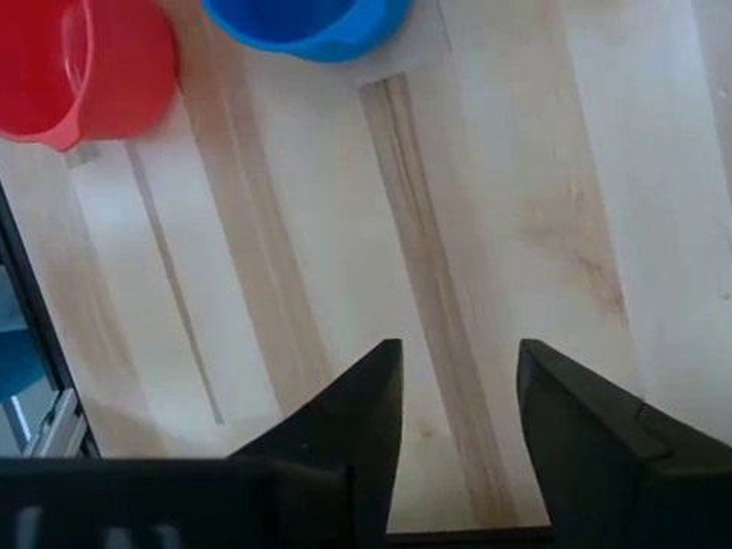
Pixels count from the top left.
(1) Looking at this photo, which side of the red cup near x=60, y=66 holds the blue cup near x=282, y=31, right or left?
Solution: right
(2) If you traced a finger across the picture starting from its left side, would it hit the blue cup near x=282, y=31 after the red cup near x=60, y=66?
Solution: yes
